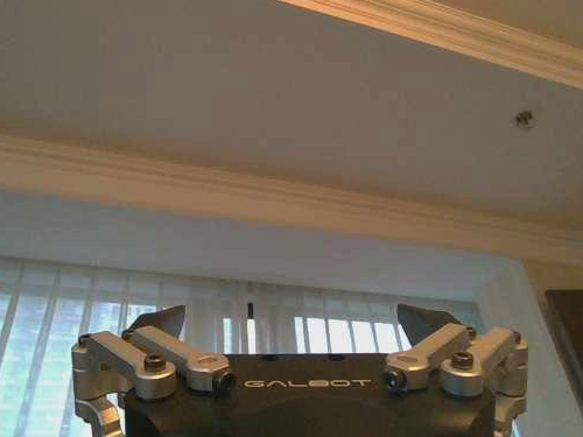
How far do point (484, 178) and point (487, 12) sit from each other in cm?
88.4

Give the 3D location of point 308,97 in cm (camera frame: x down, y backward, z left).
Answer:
(-47.0, -177.1, -6.5)

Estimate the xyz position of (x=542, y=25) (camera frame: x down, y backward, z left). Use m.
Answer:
(-0.737, -1.763, -0.954)

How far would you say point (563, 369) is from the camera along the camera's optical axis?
7.625ft

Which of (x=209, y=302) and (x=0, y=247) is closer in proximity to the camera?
(x=0, y=247)

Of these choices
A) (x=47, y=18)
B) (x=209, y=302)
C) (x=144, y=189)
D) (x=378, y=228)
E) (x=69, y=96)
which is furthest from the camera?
(x=209, y=302)

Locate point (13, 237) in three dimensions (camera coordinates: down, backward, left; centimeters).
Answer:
(8.9, -210.9, 131.9)

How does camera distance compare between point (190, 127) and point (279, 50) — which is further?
point (190, 127)

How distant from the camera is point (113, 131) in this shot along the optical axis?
185.9cm

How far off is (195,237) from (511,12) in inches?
63.44

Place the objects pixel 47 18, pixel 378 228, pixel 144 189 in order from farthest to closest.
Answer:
pixel 378 228
pixel 144 189
pixel 47 18

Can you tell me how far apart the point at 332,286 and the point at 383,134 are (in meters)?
1.166

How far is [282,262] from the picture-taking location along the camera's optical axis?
8.262 feet

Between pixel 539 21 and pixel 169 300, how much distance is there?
7.280 ft

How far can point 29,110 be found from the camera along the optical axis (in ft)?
5.646

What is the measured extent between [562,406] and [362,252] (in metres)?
1.205

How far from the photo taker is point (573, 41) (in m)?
1.842

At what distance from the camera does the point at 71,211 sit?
193.7 cm

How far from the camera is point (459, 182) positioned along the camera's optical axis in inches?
92.25

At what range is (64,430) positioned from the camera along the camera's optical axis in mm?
2164

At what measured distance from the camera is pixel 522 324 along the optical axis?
2561 mm

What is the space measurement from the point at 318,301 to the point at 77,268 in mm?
1534

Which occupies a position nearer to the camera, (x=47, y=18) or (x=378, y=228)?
(x=47, y=18)
